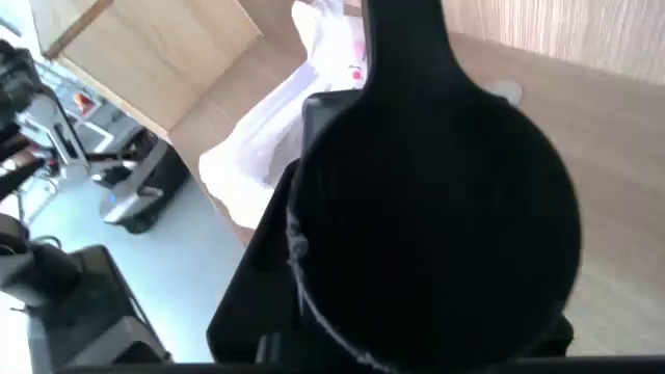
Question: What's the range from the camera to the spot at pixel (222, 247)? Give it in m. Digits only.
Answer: 1.554

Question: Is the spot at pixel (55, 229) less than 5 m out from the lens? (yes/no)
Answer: yes

